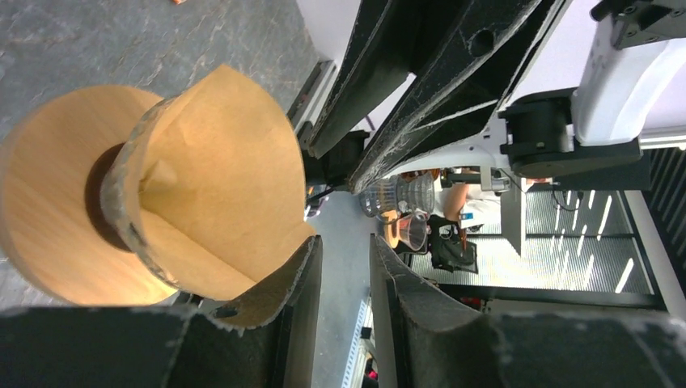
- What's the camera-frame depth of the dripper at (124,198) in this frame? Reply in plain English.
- The camera is separated from the dripper at (124,198) by 114 mm.
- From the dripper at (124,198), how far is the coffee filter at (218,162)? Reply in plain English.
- The dripper at (124,198) and the coffee filter at (218,162) sit about 89 mm from each other.
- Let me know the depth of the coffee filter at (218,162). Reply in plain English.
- The depth of the coffee filter at (218,162) is 201 mm.
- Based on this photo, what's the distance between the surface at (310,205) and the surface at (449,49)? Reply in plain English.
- Between the surface at (310,205) and the surface at (449,49), the distance is 538 mm.
